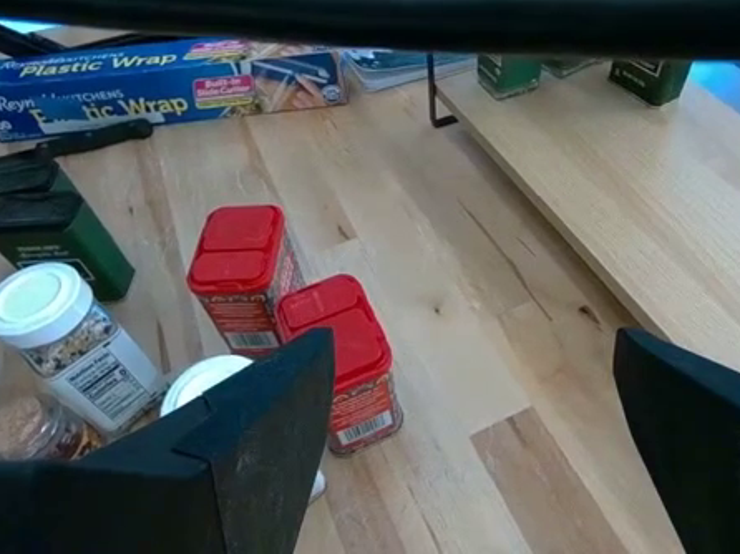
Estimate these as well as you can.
Input: If you pull the white-lidded jar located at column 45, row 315 toward the centre of the photo, on which side of it are you, left or right?
Output: Right
Input: Would the centre of the photo get closer to the white-lidded jar if the white-lidded jar were nudged slightly rightward?
Output: Yes
